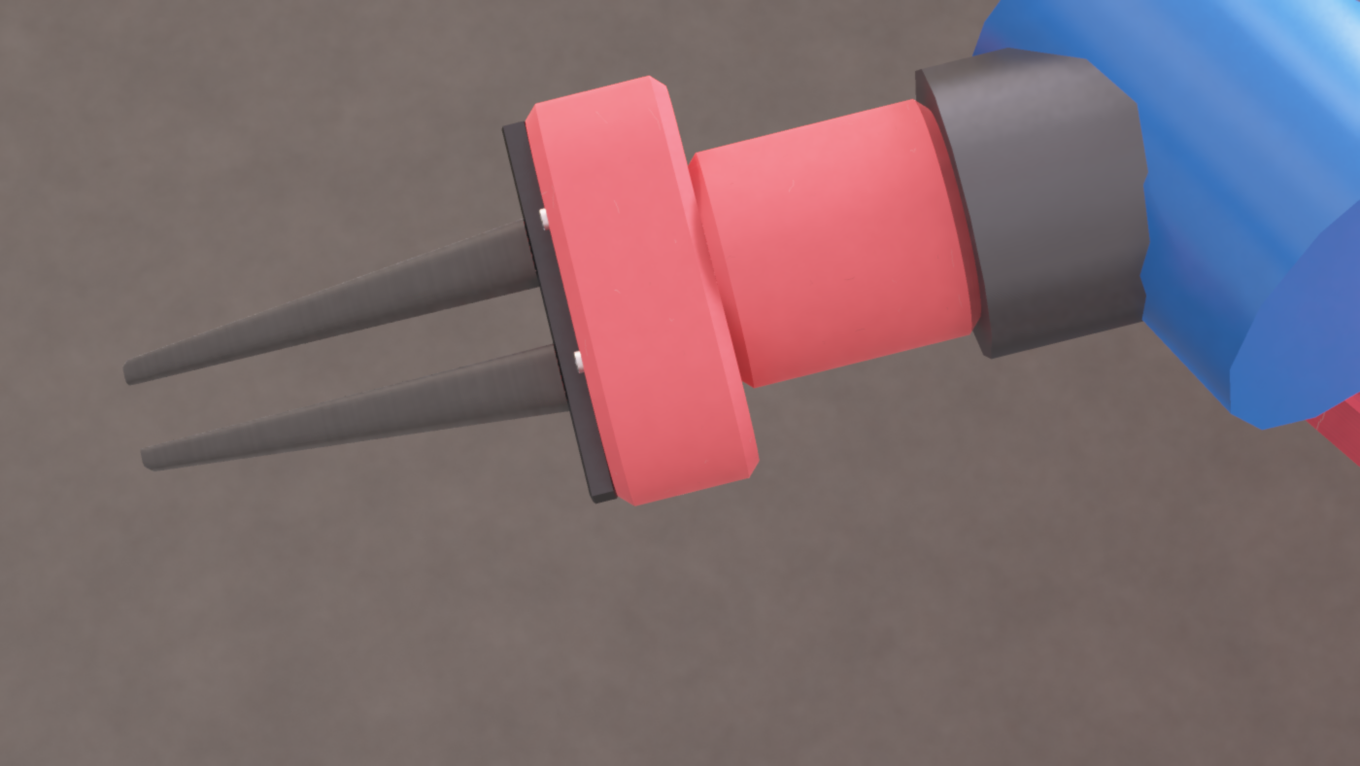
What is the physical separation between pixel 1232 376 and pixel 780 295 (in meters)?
0.10

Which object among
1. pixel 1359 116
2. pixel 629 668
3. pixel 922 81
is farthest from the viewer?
pixel 629 668

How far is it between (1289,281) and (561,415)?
4.652ft

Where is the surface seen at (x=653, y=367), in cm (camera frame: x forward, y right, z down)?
(67.9, -0.6, -0.3)

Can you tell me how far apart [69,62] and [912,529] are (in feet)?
2.38

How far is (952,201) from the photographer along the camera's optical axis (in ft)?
2.24

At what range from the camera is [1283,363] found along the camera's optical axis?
26.99 inches

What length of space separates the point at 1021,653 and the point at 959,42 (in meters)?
0.53

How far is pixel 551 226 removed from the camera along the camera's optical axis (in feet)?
2.26

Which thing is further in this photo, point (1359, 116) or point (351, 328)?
point (351, 328)

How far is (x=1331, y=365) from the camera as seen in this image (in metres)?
0.70

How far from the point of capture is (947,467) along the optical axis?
203.6 cm

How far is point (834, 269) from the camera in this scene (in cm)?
68.3

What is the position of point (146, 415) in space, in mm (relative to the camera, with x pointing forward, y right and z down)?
(2055, -359, 22)

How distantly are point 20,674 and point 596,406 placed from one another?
1.33 m

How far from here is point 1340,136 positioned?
2.147 feet

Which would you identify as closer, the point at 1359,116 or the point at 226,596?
the point at 1359,116

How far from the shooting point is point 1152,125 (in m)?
0.68

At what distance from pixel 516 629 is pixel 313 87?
48.9cm

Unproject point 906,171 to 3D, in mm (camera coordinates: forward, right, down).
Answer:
(685, 51, -47)

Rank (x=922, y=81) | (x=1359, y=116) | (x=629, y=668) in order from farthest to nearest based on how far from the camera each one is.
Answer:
(x=629, y=668), (x=922, y=81), (x=1359, y=116)

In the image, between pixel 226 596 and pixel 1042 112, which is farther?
pixel 226 596

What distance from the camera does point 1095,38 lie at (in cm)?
68.5
